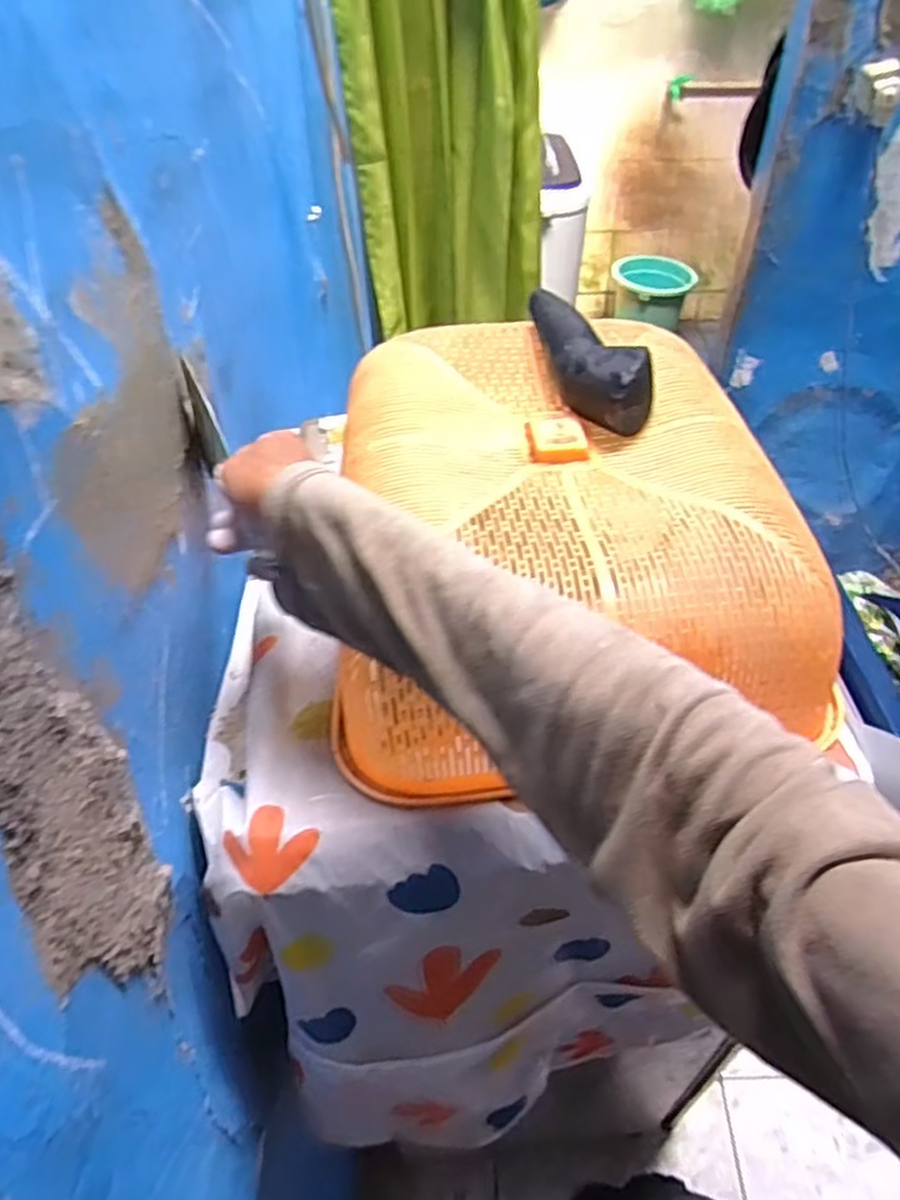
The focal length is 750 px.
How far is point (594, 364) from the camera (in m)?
0.538
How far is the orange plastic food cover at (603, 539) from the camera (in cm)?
54.1
